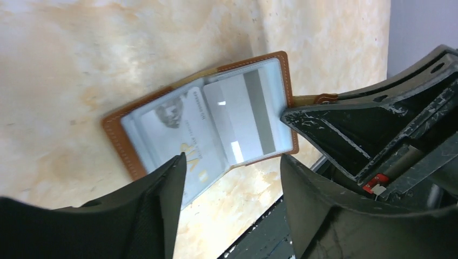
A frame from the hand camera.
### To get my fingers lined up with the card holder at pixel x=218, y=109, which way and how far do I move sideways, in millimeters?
left: 12 mm

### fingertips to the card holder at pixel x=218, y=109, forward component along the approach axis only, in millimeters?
61 mm

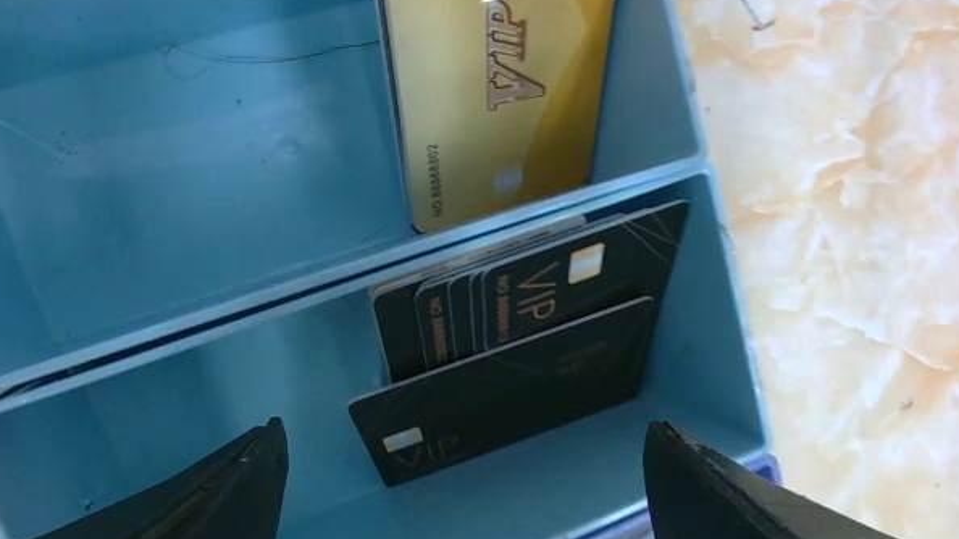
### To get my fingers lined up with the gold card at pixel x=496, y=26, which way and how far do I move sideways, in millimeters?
right: 7 mm

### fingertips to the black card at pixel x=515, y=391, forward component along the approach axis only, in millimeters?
36 mm

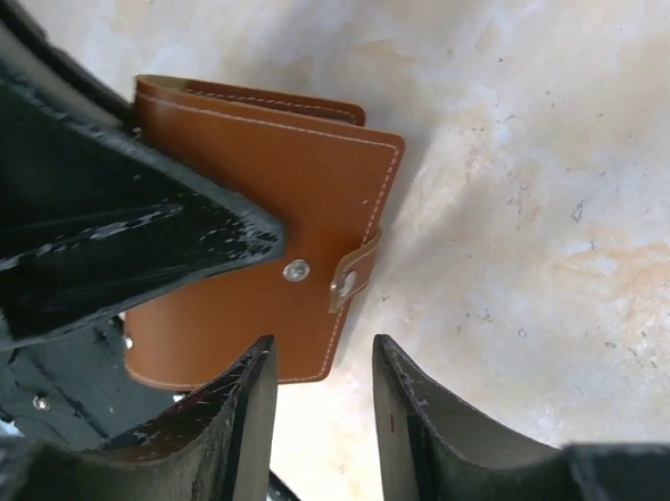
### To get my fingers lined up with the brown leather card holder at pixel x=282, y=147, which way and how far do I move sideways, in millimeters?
left: 12 mm

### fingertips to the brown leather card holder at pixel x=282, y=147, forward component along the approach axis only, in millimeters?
40 mm

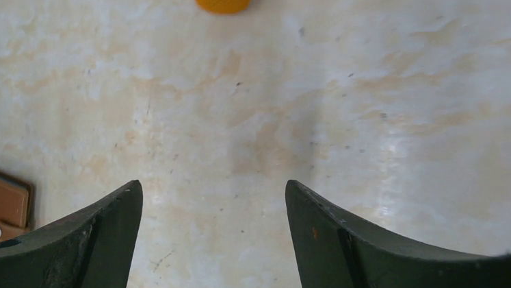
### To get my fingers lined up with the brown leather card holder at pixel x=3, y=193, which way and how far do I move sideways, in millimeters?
left: 224 mm

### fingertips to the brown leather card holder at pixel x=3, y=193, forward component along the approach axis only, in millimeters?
77 mm

